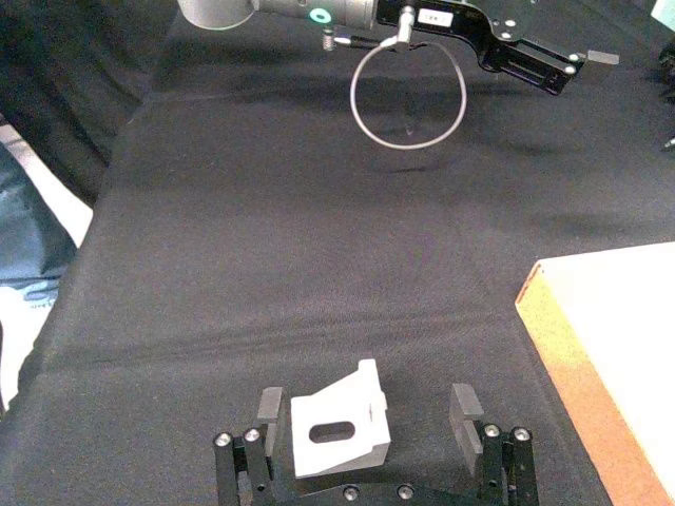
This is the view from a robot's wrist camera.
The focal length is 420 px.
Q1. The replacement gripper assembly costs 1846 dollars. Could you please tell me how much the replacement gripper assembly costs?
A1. The replacement gripper assembly costs 1846 dollars.

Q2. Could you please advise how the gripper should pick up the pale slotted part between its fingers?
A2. Close gently on its opposite sides.

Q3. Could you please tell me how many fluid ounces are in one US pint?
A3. 16 US fluid ounces.

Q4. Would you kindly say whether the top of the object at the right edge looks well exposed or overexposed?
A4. It looks overexposed.

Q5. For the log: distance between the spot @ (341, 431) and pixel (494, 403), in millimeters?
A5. Roughly 78 millimeters

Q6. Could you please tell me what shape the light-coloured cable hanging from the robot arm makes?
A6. A rounded loop.

